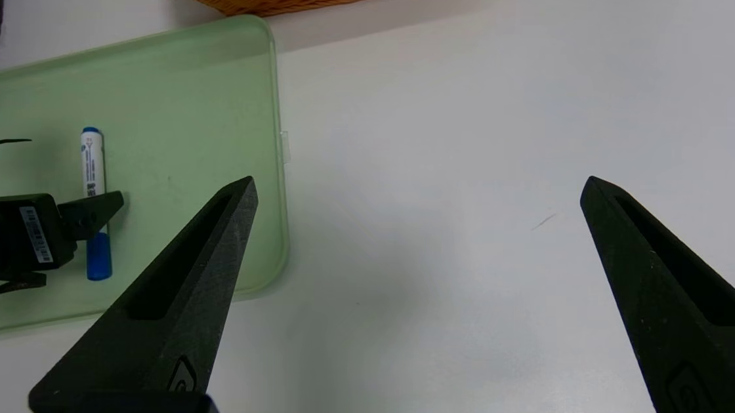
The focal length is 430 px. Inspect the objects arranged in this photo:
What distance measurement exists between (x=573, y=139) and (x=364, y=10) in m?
0.228

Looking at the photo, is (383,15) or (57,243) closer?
(57,243)

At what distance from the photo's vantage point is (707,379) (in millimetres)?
67

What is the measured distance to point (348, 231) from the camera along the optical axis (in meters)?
0.344

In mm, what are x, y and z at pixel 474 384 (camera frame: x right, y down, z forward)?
(75, 125, 294)

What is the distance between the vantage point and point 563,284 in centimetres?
30.4

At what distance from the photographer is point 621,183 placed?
31.9 cm

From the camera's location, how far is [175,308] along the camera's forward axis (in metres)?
0.076

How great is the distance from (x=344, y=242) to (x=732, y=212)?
289 mm

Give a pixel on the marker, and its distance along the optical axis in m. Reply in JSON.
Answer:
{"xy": [91, 160], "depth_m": 0.387}

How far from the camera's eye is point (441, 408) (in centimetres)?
29.3

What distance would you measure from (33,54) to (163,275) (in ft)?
1.732

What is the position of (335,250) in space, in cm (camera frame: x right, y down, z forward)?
(-2.5, 3.5, 34.1)

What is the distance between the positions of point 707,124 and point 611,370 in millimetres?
206

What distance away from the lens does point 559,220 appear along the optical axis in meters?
0.318

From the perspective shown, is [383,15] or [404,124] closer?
[404,124]

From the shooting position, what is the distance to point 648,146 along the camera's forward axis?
324mm

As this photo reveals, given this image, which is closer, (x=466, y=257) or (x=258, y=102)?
(x=466, y=257)

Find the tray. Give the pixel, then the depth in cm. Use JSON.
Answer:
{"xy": [187, 101], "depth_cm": 40.8}
